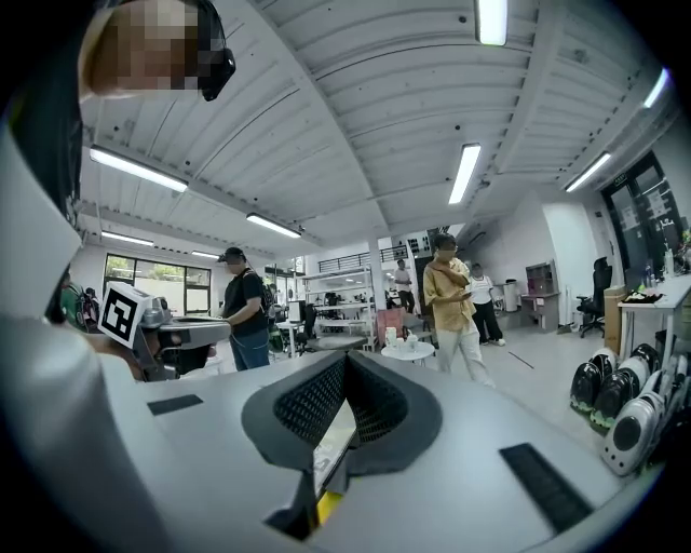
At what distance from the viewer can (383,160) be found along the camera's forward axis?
1.997 m

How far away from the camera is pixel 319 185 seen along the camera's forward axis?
2.469 meters

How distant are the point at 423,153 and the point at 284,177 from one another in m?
2.026

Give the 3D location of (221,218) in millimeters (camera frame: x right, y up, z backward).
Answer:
(-2683, 1188, -3001)

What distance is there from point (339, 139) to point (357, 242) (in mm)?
3176

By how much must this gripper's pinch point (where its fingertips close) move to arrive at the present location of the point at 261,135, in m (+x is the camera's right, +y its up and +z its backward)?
(-0.933, 1.604, -1.309)

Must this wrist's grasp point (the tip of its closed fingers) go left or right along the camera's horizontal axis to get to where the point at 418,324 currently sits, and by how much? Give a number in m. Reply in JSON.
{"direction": "right", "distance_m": 1.393}

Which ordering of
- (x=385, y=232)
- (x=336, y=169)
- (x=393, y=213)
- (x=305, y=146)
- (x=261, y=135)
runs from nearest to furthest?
1. (x=261, y=135)
2. (x=305, y=146)
3. (x=336, y=169)
4. (x=393, y=213)
5. (x=385, y=232)

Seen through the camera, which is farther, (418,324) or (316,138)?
(418,324)

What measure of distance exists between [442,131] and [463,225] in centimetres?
309.2

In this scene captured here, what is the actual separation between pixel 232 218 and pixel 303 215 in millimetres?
1585

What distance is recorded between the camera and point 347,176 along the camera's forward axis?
2310 mm

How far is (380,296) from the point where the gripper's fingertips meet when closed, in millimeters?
4047

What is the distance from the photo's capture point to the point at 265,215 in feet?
10.205

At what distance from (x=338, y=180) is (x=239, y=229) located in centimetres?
285.1

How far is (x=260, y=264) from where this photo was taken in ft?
18.240

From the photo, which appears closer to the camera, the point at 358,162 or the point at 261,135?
the point at 261,135

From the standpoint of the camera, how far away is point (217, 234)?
3.691 m

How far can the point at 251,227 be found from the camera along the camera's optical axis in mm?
3628

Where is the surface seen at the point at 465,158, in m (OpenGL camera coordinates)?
(1.348, 1.290, -1.379)

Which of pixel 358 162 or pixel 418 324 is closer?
pixel 358 162

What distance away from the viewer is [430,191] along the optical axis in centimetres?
277.5

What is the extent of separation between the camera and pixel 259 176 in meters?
2.074

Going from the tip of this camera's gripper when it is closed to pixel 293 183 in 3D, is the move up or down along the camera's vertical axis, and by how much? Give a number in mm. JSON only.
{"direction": "up", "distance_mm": 1469}

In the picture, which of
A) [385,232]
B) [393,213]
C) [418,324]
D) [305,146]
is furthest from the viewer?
[385,232]

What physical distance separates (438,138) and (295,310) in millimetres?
3879

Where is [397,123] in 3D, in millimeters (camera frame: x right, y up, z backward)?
(583, 1667, -1416)
